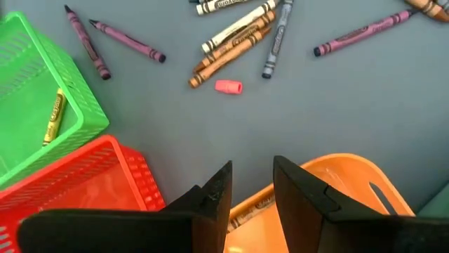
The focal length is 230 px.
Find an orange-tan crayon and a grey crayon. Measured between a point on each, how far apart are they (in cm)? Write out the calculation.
Orange-tan crayon: at (203, 76), depth ≈ 21.0 cm
Grey crayon: at (270, 64), depth ≈ 20.2 cm
Gap across the image ≈ 6.1 cm
Depth gap = 21.0 − 20.2 = 0.8 cm
Straight-line distance = √(gap across the image² + depth gap²) = √(6.1² + 0.8²) = 6.2 cm
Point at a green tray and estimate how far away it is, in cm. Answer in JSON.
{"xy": [38, 67], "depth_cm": 22.3}
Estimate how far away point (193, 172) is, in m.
0.21
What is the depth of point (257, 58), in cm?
21.0
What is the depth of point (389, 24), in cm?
19.2
